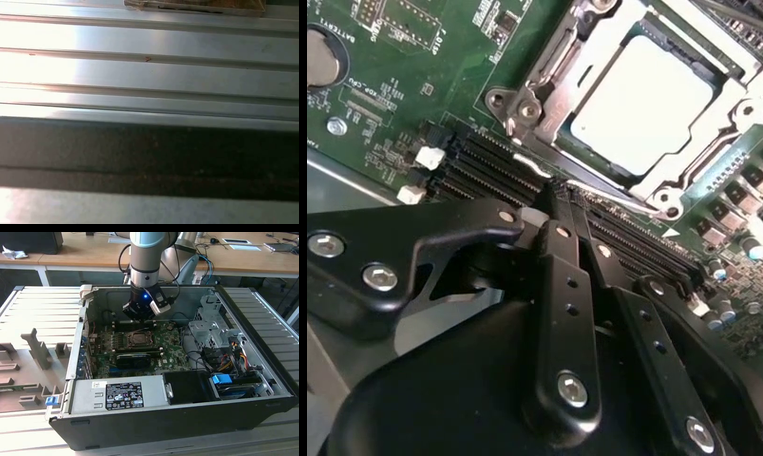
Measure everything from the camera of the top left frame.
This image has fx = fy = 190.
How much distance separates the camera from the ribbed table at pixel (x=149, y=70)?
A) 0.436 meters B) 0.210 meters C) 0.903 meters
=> B
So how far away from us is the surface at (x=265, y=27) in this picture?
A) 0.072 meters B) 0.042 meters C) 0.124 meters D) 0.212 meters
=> D
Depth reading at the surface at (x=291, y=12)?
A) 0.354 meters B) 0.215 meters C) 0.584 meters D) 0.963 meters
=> B
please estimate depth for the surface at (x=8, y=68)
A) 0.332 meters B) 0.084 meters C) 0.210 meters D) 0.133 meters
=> C
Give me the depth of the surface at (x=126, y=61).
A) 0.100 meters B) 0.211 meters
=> B
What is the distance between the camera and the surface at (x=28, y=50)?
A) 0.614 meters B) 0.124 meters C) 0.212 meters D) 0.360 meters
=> C
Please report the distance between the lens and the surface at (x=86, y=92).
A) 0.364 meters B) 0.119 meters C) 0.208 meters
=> C
